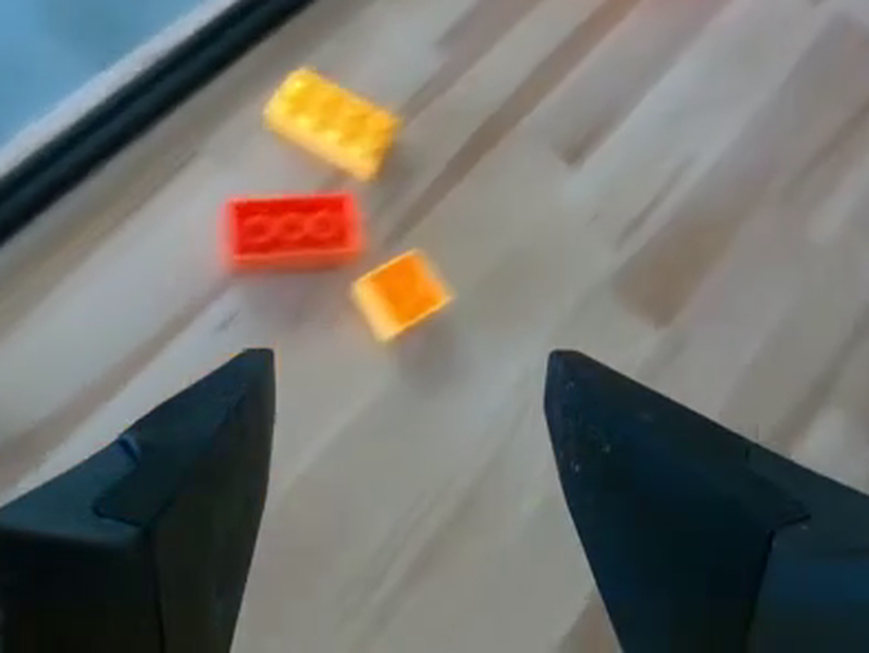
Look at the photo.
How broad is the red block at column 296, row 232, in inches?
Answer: About 1.4 in.
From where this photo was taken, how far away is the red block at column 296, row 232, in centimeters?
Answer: Its depth is about 35.9 cm.
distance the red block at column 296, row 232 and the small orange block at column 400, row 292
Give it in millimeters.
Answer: That's roughly 60 mm.
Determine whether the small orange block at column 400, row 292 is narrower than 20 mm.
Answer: No
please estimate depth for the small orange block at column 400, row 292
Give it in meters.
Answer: Approximately 0.348 m.
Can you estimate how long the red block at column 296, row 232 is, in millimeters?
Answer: Roughly 66 mm at its longest.
